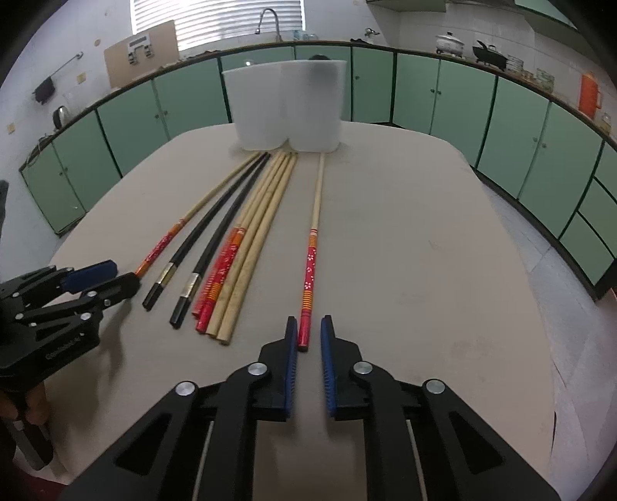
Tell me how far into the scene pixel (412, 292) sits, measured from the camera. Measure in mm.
138 millimetres
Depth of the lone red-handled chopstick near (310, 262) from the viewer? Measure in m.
0.156 metres
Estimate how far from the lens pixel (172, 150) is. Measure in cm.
35.6 centimetres
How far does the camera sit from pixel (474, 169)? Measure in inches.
48.0 inches
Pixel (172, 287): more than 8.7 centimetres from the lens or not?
Yes
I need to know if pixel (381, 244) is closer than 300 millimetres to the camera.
Yes
